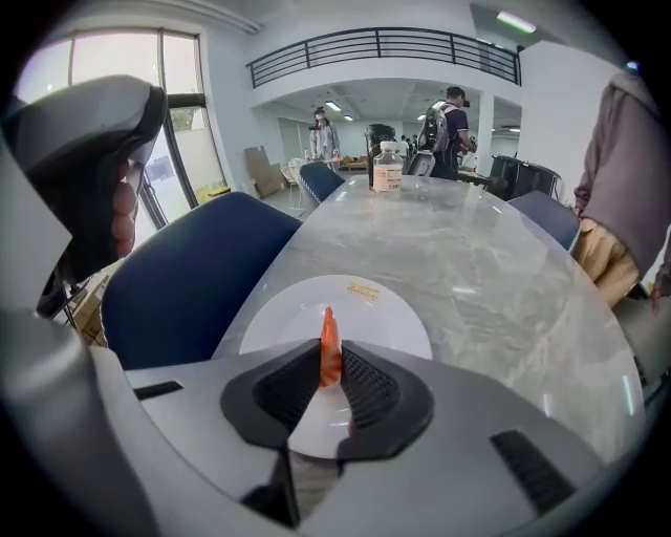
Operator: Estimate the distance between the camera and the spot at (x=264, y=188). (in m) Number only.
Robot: 3.800
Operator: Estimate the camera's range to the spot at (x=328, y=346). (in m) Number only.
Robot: 0.099
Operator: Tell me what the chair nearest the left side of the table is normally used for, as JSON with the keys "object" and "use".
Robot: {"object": "chair", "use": "sitting on"}
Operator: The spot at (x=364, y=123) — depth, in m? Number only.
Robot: 4.214
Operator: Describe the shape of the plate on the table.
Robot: The plate is round.
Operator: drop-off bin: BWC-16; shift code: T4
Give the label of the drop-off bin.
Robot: BWC-16
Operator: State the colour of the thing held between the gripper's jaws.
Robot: It is orange.
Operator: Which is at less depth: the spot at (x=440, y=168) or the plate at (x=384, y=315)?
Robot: plate at (x=384, y=315)
